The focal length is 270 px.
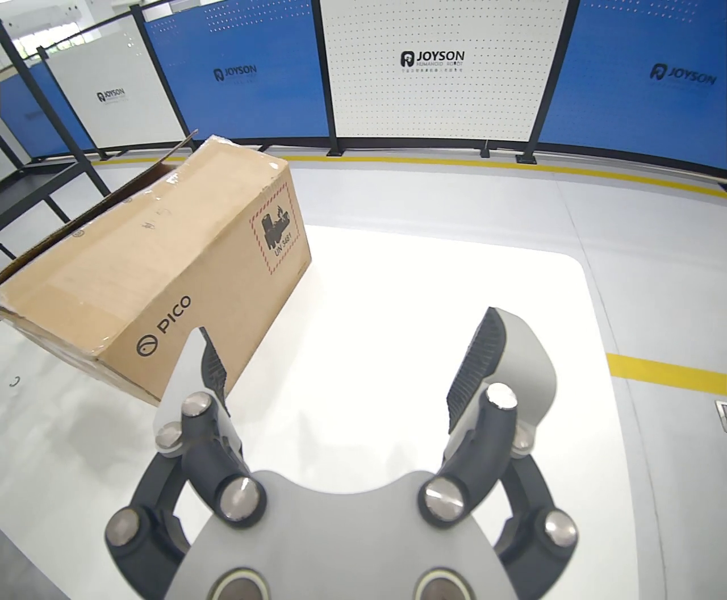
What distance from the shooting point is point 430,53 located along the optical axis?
1.700 meters

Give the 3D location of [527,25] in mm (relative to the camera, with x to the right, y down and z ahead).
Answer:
(1029, -1663, 1448)

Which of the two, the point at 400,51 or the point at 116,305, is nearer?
the point at 116,305

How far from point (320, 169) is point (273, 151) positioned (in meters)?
0.647

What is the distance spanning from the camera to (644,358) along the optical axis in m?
0.991

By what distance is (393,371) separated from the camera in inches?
13.14

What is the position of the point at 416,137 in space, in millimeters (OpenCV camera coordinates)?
(484, -1311, 2139)

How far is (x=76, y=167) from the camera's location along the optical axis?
0.666 meters

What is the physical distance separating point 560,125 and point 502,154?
409mm

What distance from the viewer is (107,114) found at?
253.7cm

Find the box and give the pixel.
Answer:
[171, 255]

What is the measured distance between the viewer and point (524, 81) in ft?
5.480

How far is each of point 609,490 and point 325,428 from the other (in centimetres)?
28.1

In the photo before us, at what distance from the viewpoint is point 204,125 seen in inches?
96.54

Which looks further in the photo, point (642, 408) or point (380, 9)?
point (380, 9)

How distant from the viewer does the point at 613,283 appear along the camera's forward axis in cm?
119.7

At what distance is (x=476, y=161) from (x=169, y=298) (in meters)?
2.336

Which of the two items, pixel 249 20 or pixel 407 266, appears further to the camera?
pixel 249 20
